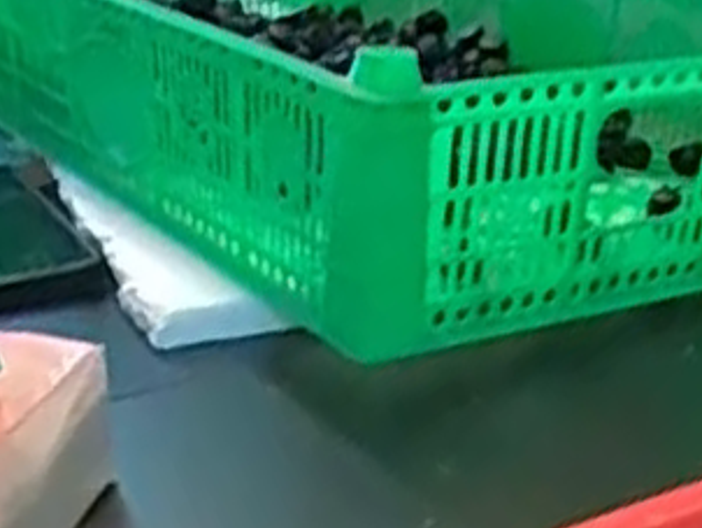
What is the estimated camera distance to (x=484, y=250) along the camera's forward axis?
572mm

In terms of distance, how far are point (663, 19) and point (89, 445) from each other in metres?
0.426

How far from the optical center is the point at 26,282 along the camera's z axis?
0.623 meters

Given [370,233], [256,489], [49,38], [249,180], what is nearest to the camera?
[256,489]

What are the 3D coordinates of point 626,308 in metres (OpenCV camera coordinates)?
(0.115, 0.019, 0.623)

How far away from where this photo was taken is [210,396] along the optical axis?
0.550 metres

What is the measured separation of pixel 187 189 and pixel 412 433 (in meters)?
0.195

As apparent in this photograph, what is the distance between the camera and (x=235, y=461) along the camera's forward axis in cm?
49.8

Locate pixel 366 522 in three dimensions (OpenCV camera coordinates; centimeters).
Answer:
(0.5, 8.3, 47.3)

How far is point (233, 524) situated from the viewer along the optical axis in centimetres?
46.1

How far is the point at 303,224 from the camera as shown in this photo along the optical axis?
0.589 metres

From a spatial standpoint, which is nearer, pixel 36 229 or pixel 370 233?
pixel 370 233

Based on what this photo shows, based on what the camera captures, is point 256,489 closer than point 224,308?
Yes

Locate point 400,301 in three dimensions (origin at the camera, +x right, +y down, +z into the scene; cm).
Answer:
(1.9, 1.4, 55.5)

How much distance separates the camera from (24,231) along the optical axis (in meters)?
0.820

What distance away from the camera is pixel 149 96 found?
68.9cm

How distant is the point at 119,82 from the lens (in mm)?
721

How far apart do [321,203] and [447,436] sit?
104 millimetres

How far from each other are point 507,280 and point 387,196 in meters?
0.072

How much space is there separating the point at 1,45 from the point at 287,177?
28.0 centimetres

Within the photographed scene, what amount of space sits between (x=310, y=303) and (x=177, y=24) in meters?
0.135

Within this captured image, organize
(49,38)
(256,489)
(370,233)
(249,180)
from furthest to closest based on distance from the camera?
(49,38) > (249,180) > (370,233) > (256,489)
